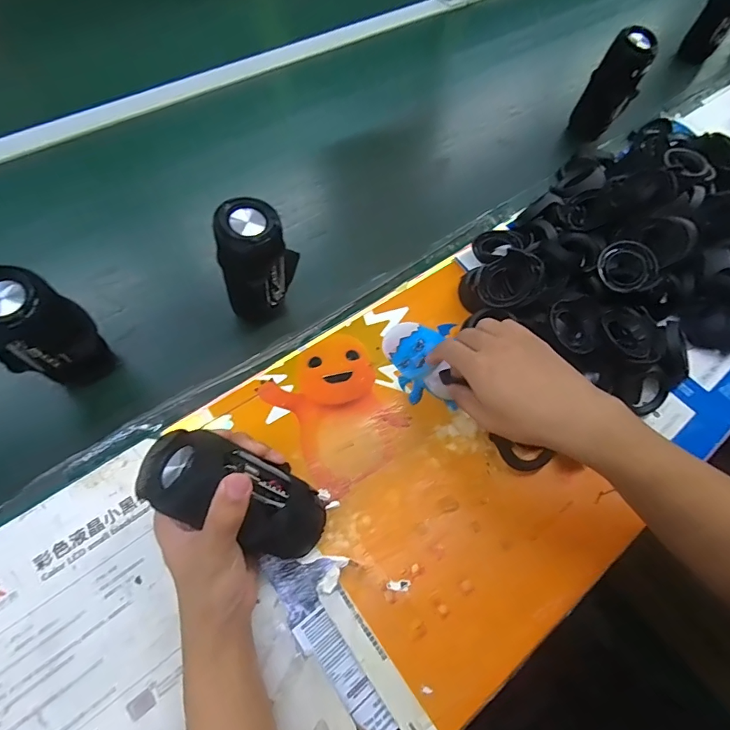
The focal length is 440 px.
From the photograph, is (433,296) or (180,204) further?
(180,204)

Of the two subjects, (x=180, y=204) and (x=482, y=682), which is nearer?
(x=482, y=682)

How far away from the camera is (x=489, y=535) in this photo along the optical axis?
0.430 m

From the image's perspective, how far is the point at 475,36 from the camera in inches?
44.20

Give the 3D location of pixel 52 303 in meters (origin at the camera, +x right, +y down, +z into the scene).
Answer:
(-0.284, -0.056, 0.396)

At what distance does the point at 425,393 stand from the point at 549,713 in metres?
0.335

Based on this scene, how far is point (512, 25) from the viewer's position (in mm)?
1064

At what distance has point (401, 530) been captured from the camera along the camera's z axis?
426 mm

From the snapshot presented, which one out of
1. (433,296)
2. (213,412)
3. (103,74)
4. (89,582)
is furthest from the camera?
(103,74)

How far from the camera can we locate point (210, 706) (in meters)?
0.308

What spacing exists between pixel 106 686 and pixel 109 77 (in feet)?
5.480

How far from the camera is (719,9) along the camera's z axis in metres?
0.862

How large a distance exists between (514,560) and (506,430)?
0.460 feet

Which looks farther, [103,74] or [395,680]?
[103,74]

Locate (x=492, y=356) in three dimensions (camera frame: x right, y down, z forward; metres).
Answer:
(0.109, -0.007, 0.371)

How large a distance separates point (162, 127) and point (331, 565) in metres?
1.352

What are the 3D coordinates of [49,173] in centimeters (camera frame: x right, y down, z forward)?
(-92.3, -55.9, 127.6)

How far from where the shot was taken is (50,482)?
0.422 m

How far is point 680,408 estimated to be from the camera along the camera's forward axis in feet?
1.671

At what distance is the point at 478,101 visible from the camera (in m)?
1.256

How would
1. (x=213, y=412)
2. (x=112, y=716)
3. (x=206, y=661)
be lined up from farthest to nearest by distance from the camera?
(x=213, y=412) > (x=112, y=716) > (x=206, y=661)

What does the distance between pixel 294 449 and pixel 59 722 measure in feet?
0.917

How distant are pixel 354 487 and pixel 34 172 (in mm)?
1410
